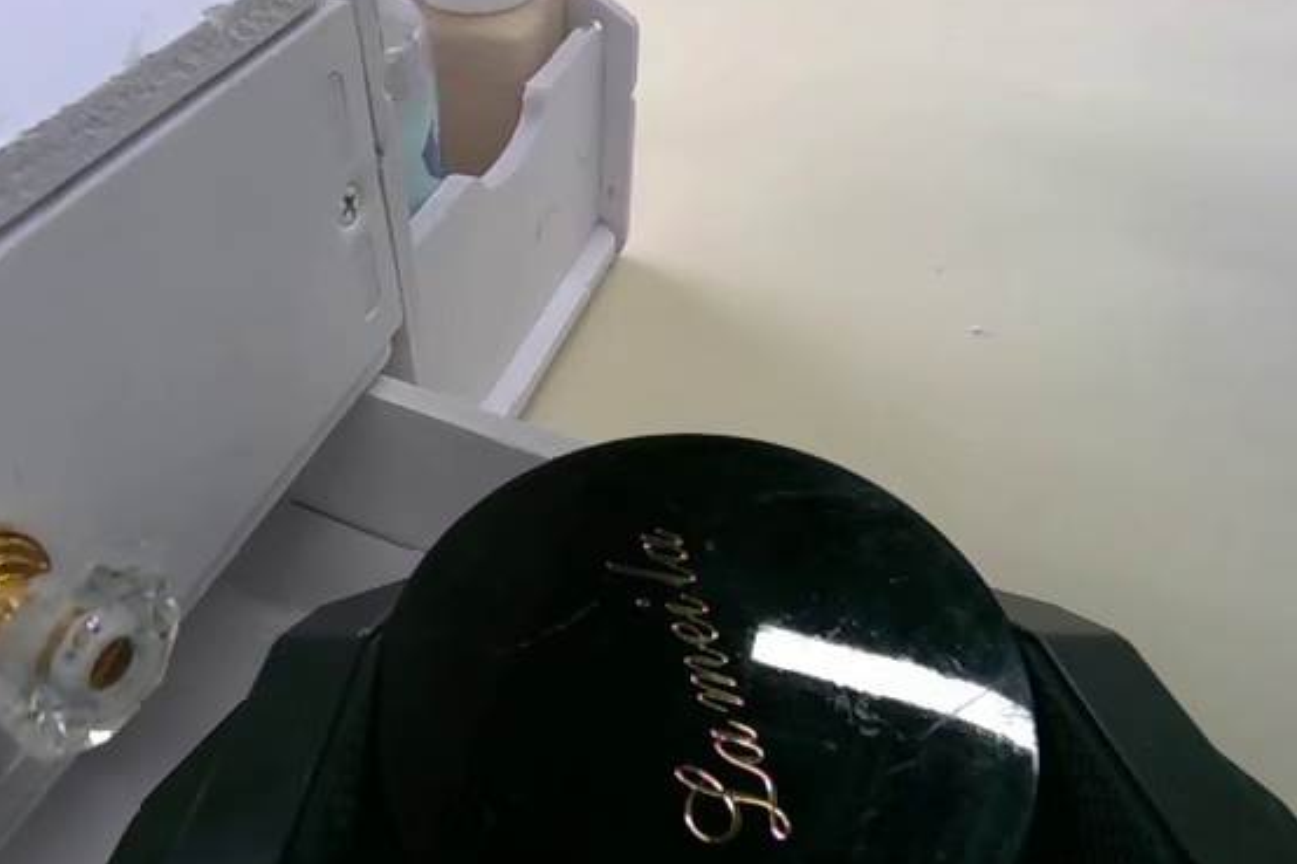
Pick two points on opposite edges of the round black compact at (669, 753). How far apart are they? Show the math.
True span ~ 4.7 cm
Opposite edges: (382, 753), (1038, 753)
Apparent span = 1038 - 382 = 656 px
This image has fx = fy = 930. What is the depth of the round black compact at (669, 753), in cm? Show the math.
Depth = focal length * true span / apparent span = 930 * 4.7 / 656 = 6.7 cm
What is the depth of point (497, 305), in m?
0.197
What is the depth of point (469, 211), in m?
0.170
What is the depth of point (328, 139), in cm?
11.4
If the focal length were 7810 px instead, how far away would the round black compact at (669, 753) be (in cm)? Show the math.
Depth = focal length * true span / apparent span = 7810 * 4.7 / 656 = 56.0 cm
